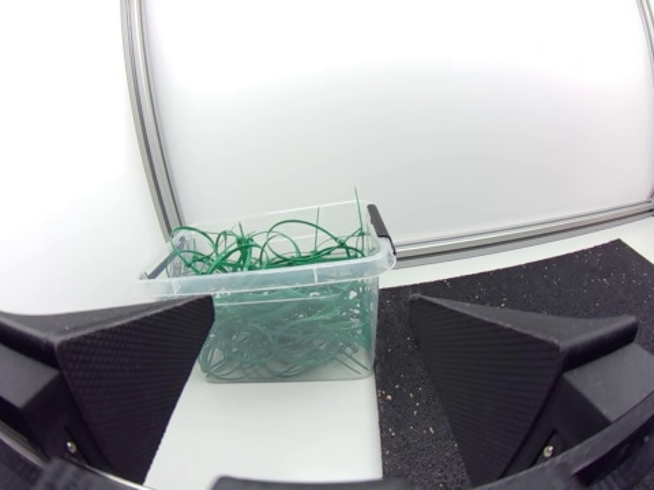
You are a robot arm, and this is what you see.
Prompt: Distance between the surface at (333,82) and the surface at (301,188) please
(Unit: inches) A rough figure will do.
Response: 8

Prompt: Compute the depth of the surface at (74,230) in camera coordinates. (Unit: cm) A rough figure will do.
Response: 34

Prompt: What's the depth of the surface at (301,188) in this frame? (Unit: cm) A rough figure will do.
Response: 58

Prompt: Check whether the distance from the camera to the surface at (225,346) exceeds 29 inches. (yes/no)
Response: No.

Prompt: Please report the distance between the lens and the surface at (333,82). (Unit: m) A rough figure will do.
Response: 0.49

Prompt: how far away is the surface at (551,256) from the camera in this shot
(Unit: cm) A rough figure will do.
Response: 51

